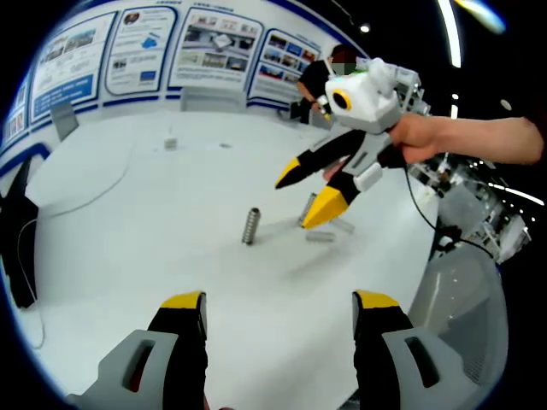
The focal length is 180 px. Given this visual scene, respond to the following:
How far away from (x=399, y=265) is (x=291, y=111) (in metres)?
2.420

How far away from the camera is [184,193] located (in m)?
0.288

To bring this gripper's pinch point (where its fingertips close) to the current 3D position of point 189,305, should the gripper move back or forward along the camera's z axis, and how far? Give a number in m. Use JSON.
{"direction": "back", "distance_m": 0.042}

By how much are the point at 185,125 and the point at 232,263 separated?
63.8 cm

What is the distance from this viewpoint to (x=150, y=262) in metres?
0.172

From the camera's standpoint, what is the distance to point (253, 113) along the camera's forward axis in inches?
86.12

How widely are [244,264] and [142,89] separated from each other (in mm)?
2122

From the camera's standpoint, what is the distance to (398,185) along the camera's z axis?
30.80 inches

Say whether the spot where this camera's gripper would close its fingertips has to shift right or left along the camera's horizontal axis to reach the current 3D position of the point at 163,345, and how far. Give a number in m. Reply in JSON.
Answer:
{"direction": "left", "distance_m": 0.044}

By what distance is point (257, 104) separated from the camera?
2131 millimetres

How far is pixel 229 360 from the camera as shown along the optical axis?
12.0cm

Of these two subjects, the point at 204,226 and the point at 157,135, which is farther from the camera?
the point at 157,135

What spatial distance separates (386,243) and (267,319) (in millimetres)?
304

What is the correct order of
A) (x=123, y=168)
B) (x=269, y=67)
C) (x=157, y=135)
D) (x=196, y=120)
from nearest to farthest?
(x=123, y=168) → (x=157, y=135) → (x=196, y=120) → (x=269, y=67)

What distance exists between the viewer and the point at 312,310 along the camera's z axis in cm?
18.7

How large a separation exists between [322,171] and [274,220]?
0.324 m

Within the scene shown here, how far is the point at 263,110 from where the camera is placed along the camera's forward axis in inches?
88.16

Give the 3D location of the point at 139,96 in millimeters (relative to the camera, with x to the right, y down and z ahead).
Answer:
(-1441, -1181, 1218)

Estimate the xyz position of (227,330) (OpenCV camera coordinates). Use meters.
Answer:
(-0.048, 0.120, 0.146)

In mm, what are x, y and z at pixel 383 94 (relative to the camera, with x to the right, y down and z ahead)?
(109, -117, 134)

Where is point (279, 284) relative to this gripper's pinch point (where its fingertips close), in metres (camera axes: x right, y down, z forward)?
(-0.001, 0.033, 0.092)

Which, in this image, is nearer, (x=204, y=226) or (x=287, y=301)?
(x=287, y=301)

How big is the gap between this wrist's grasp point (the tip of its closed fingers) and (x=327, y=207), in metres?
0.090

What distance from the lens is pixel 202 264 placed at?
198 millimetres

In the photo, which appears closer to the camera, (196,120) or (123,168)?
(123,168)

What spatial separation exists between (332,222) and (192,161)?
13.14 inches

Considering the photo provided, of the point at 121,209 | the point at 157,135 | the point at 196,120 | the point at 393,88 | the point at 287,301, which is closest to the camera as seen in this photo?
the point at 393,88
